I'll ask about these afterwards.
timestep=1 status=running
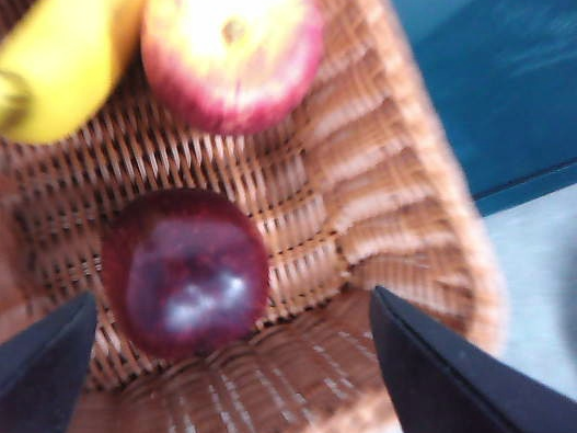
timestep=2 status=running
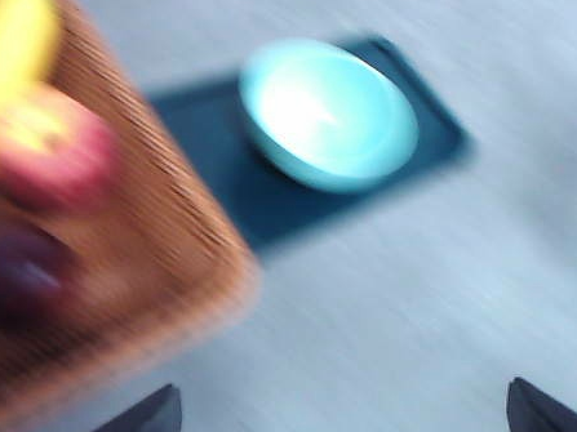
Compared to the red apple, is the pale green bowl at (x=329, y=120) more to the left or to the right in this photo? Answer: Right
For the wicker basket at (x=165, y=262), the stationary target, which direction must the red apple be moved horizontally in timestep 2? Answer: Right
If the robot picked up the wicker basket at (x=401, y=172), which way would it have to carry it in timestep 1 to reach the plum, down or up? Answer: Down
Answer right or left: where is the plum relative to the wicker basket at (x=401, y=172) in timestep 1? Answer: Left
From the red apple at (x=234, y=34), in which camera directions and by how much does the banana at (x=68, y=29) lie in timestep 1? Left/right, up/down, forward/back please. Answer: Left by 5.9 cm / up by 0.2 cm / forward by 0.2 cm
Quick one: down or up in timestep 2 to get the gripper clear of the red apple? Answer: Down
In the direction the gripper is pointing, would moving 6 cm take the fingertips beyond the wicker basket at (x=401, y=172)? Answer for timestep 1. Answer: No
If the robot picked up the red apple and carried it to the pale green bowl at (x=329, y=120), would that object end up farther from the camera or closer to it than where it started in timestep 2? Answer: Farther
